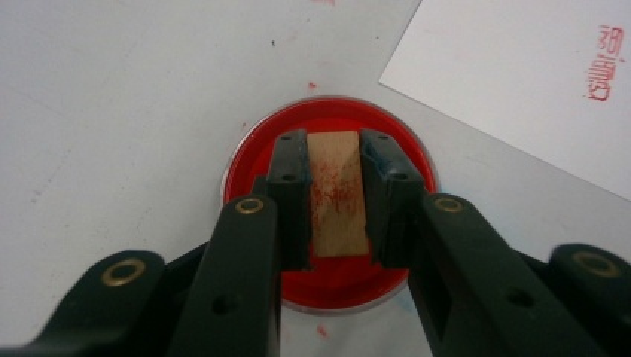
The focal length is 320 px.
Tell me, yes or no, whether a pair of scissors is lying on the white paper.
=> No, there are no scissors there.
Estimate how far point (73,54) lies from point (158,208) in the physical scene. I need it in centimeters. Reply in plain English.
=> The distance from point (158,208) to point (73,54) is 8.8 centimetres.
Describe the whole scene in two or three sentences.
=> A dark gripper holds a tan wooden block with red smudges over a round dish of red ink. The dish sits on a pale, slightly marked surface. At the upper right is a sheet of white paper with red stamped characters.
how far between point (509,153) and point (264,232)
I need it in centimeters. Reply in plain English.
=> The direct distance between point (509,153) and point (264,232) works out to 11.2 centimetres.
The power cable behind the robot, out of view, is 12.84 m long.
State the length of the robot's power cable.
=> 12.84 m
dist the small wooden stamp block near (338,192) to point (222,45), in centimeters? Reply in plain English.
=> Going straight from the small wooden stamp block near (338,192) to point (222,45) covers 9.3 centimetres.
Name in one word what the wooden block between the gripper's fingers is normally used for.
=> Stamping
